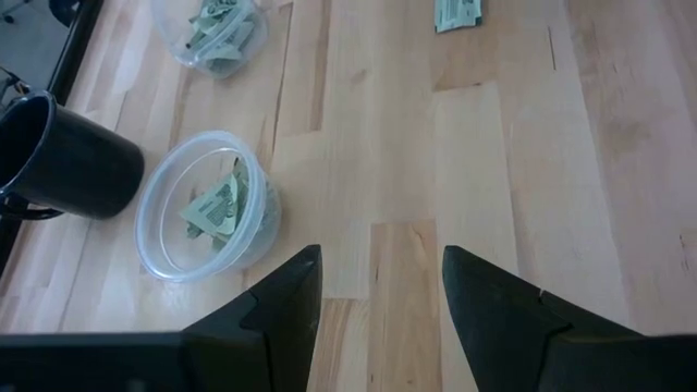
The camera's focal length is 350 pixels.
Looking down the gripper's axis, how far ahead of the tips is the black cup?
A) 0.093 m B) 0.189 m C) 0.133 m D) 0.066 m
B) 0.189 m
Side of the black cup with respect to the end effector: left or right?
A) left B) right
A) left
